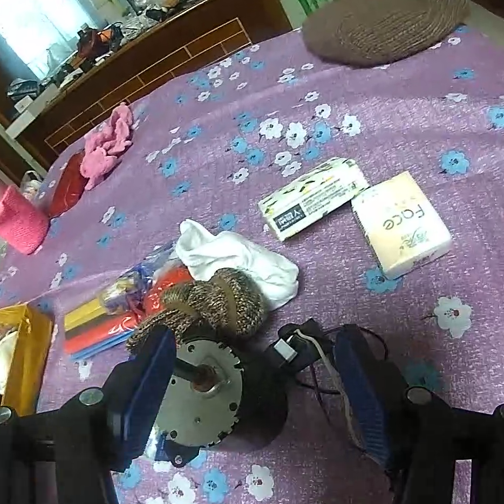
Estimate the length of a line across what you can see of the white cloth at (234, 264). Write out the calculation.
Real size ≈ 8.4 cm
Opposite edges: (178, 239), (297, 292)
Apparent size = √((297 - 178)² + (292 - 239)²) = 130 px
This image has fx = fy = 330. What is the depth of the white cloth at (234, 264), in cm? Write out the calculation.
Depth = focal length · real size / apparent size = 330 · 8.4 / 130 = 21.3 cm
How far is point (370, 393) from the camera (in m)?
0.07
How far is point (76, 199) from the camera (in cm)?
46.9
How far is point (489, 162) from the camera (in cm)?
19.3
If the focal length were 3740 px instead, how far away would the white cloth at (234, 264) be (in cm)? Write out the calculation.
Depth = focal length · real size / apparent size = 3740 · 8.4 / 130 = 241.7 cm
